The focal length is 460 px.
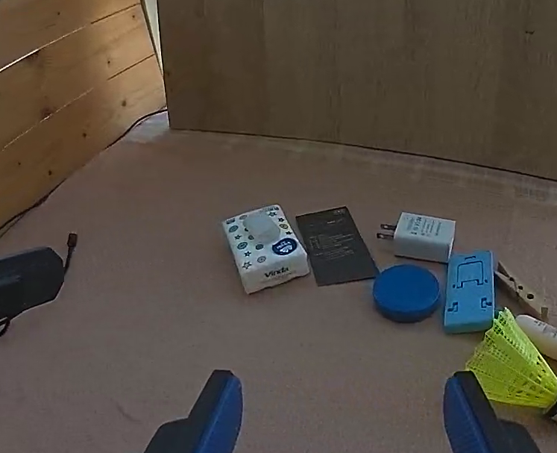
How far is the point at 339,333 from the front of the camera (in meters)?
0.320

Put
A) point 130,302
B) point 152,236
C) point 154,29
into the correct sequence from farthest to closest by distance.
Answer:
point 154,29 → point 152,236 → point 130,302

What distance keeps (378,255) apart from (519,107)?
218 millimetres

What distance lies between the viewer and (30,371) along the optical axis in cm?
33.9

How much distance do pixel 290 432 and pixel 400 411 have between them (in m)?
0.070

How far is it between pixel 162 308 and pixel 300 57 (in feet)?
1.053

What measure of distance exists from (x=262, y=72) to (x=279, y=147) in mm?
96

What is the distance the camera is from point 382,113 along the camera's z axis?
0.492 metres

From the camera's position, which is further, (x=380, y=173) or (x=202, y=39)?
(x=202, y=39)

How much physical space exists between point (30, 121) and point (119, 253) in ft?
0.843

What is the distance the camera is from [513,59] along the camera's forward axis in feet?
1.281

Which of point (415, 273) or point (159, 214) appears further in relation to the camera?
point (159, 214)

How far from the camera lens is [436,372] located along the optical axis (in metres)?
0.278

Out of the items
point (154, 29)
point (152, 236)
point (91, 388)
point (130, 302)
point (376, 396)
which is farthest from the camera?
point (154, 29)

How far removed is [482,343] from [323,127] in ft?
1.126

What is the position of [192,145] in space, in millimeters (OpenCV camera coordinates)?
(-116, -108, 602)

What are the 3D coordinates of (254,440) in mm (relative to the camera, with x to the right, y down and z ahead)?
(-18, 132, 264)

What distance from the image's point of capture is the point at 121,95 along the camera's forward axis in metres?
0.666

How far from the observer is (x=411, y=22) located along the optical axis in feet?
1.405

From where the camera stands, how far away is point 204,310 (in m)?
0.361

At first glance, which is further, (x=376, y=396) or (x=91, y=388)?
(x=91, y=388)

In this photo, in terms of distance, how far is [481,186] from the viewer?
431 mm

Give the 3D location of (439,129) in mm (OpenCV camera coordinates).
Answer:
(170, -107, 466)
